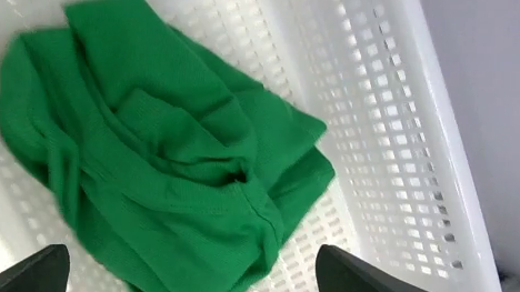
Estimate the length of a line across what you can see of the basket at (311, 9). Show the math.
Actual size ≈ 26.9 cm
Opposite edges: (7, 241), (450, 109)
Size in the image = sqrt((450 - 7)^2 + (241 - 109)^2) = 462 px
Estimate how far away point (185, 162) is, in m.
0.272
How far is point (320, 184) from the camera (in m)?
0.331
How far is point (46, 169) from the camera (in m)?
0.254
